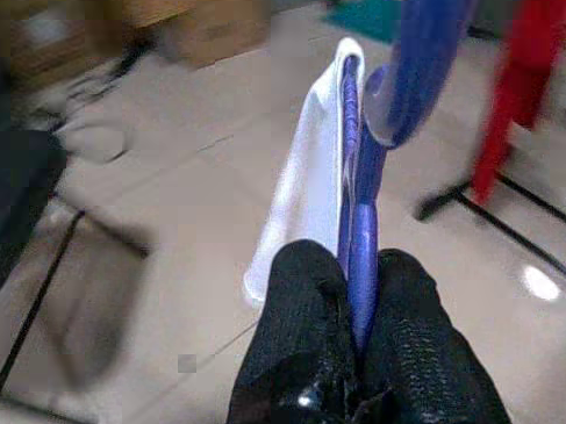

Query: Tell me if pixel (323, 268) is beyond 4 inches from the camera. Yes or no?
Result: no
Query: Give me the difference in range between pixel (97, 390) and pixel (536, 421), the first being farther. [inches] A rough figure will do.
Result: 5 inches
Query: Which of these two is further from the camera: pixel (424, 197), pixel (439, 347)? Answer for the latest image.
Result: pixel (424, 197)
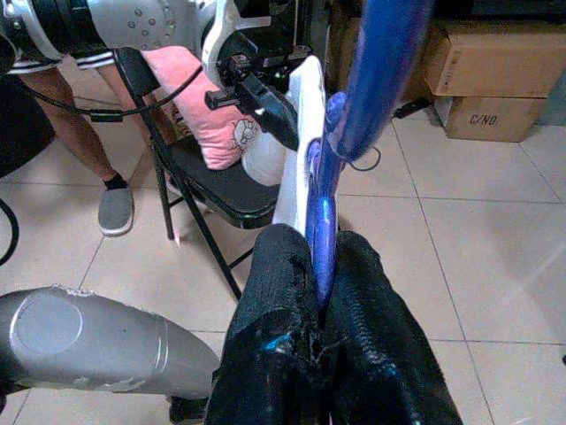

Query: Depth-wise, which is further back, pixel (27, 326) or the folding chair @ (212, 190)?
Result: the folding chair @ (212, 190)
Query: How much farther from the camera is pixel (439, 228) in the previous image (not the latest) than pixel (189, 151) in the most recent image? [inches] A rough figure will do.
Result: 5 inches
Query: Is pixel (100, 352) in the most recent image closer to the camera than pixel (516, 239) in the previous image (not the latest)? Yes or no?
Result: yes
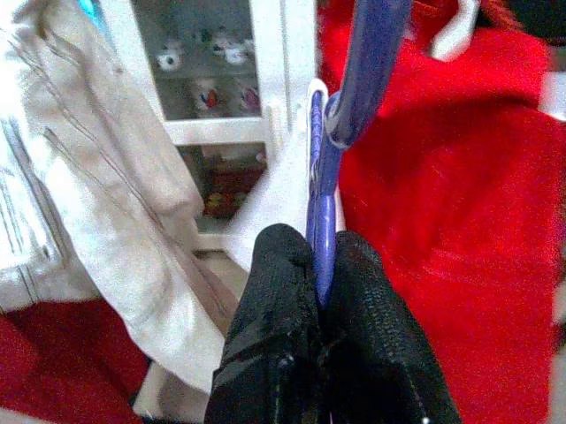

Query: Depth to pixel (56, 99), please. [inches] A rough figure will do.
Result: 12 inches
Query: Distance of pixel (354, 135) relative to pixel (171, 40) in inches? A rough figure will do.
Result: 34 inches
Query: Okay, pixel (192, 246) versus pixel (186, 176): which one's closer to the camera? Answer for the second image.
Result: pixel (186, 176)
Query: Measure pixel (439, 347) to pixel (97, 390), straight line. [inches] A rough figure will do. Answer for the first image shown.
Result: 39 inches
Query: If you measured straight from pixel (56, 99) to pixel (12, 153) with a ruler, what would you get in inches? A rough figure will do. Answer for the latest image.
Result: 2 inches
